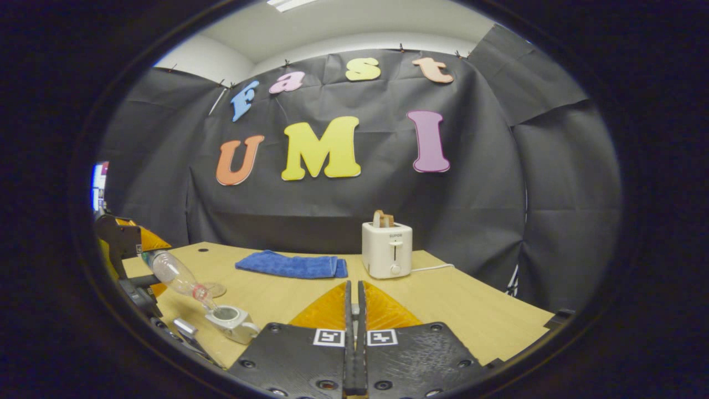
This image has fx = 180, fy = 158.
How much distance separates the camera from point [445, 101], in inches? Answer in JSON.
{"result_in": 23.7}
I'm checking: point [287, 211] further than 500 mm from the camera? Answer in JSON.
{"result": true}
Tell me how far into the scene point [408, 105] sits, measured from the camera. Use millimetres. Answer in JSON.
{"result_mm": 655}
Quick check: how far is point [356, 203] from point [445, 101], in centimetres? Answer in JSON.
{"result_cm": 69.4}
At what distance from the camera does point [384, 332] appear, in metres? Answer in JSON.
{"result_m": 0.068}
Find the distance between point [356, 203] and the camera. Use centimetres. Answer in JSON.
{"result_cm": 72.3}
